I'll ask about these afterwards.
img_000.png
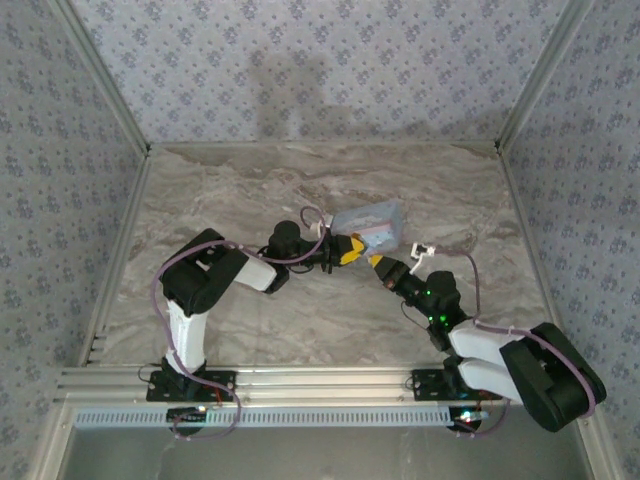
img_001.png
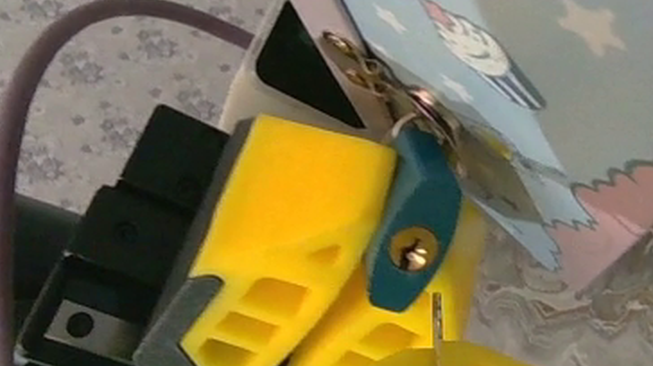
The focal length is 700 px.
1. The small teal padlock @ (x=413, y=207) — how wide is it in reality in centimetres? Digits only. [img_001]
1.2
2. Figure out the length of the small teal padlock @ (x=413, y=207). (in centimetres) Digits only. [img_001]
3.0
